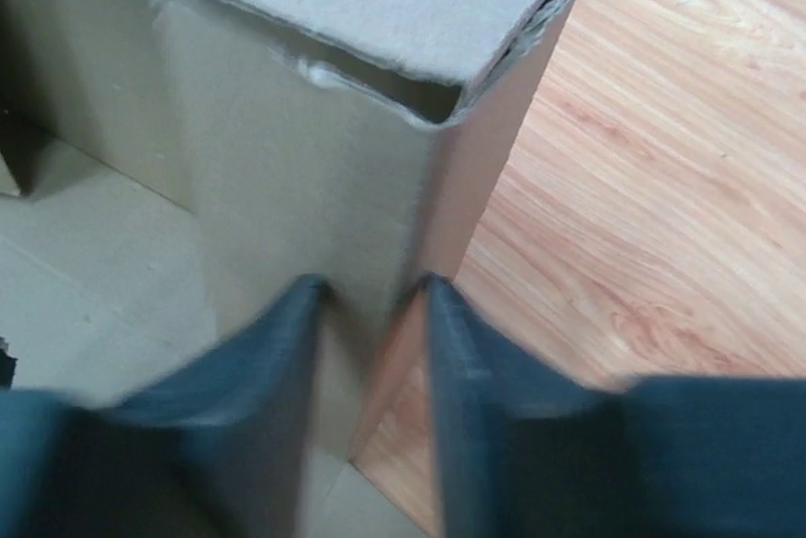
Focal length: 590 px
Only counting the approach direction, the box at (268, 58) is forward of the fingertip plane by 10 mm.
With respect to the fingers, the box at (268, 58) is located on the left.
